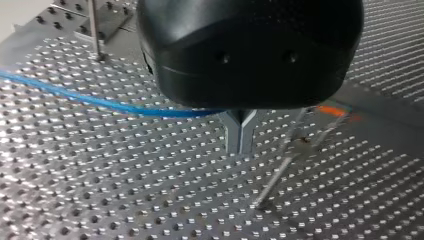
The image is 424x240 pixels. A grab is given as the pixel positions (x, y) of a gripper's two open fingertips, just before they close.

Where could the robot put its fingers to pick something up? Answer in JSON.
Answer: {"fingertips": [[278, 129], [324, 162]]}

